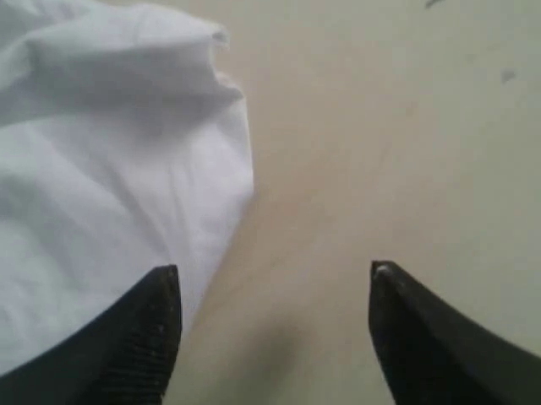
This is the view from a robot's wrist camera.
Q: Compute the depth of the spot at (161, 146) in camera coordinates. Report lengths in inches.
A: 6.0 in
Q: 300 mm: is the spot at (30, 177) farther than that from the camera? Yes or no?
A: no
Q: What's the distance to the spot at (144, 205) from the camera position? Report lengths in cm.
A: 15.3 cm
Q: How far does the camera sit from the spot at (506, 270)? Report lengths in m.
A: 0.150 m
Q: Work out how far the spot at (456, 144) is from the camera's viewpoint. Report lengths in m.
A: 0.143 m
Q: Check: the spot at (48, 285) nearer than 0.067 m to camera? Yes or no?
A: no
